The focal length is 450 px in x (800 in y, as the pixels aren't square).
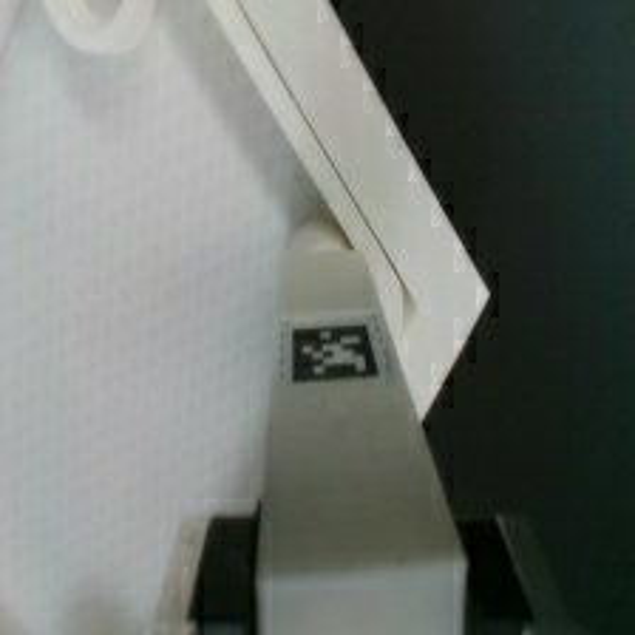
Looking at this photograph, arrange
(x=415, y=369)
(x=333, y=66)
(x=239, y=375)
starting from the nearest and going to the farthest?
(x=333, y=66) < (x=415, y=369) < (x=239, y=375)

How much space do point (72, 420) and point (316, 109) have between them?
12.8 cm

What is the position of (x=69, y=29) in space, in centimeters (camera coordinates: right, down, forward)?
(-8.8, -5.6, 15.7)

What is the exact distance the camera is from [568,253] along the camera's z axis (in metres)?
0.203

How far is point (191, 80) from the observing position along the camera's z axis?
175 millimetres

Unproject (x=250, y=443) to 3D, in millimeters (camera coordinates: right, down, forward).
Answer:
(-32, 33, 202)

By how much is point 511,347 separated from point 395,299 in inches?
2.78

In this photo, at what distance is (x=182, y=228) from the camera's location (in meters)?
0.184

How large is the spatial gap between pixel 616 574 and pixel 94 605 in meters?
0.259

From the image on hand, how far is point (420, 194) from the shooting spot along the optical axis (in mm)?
164

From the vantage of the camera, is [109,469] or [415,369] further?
[109,469]

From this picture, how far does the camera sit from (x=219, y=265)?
0.188 metres

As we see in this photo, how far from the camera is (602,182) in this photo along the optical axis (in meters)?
0.199

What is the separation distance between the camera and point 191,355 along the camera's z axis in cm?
19.3

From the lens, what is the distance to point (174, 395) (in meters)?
0.195

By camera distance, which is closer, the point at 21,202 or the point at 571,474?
the point at 21,202

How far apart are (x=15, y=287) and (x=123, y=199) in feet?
0.158

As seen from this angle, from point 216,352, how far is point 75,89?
79mm

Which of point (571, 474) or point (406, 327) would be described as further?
point (571, 474)

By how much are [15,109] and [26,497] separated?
93 millimetres

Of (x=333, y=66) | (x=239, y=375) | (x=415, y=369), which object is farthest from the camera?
(x=239, y=375)

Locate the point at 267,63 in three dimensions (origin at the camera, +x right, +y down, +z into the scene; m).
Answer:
(-0.019, -0.048, 0.155)

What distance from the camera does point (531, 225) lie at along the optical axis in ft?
0.652
